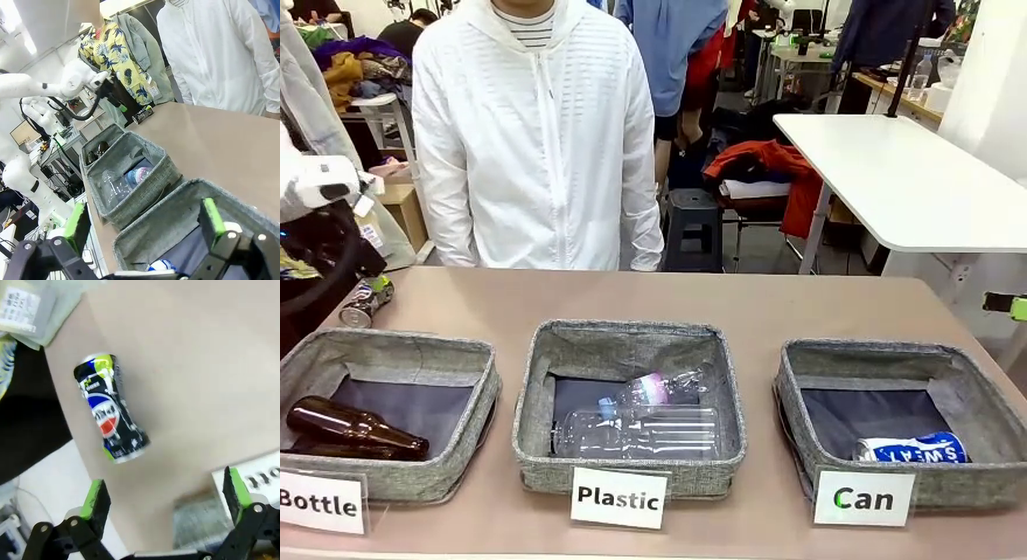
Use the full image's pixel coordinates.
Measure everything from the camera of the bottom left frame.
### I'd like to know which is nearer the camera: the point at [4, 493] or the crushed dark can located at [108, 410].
Should be the crushed dark can located at [108, 410].

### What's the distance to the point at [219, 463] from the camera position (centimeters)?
It's roughly 24.9 cm from the lens.

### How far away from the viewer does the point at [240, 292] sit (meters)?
0.222 m or so.

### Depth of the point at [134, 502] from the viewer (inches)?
About 10.7 in from the camera.

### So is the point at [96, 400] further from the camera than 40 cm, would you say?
nope

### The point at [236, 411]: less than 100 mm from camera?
nope

